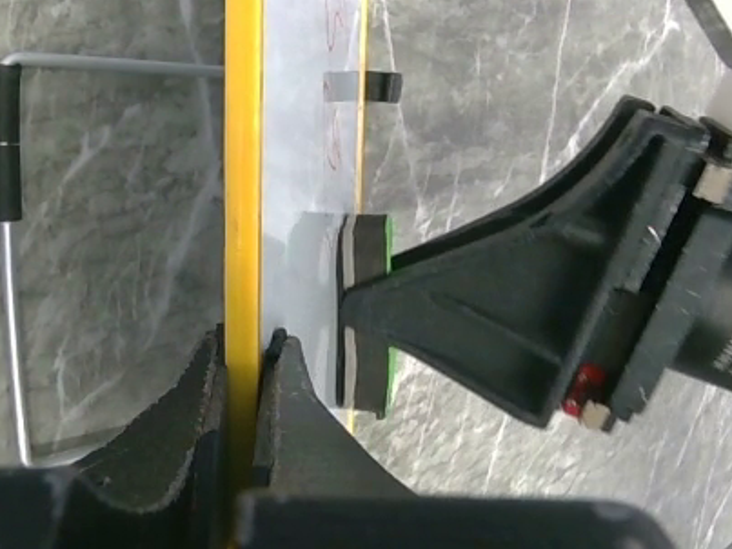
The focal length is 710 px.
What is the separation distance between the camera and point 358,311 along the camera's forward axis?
0.258m

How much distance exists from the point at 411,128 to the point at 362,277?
13.7cm

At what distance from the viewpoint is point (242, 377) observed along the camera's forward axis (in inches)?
4.66

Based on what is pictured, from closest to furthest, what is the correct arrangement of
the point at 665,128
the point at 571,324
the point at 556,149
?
the point at 665,128 → the point at 571,324 → the point at 556,149

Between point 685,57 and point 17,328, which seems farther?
point 685,57

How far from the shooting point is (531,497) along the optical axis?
35 mm

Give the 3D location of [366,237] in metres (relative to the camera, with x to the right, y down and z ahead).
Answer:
(-0.001, -0.014, 0.260)

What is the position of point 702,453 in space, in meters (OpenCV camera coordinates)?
(0.306, 0.164, 0.691)

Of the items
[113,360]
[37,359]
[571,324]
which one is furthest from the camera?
[113,360]

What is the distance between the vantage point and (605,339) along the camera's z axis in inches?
9.13

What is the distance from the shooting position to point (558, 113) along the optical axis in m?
0.454

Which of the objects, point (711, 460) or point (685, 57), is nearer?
point (685, 57)

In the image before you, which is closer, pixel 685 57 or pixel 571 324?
pixel 571 324

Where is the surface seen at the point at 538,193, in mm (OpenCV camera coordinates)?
(62, -30, 267)

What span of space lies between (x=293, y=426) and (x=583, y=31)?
1.404 feet

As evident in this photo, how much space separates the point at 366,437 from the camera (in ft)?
1.259

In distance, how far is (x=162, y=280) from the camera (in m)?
0.287

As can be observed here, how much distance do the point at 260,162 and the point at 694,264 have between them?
0.144m

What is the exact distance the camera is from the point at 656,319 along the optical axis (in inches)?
8.56

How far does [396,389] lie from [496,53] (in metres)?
0.195

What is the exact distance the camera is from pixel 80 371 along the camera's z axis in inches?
10.59

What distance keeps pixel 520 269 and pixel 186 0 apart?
0.543ft

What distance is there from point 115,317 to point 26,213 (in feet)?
0.178
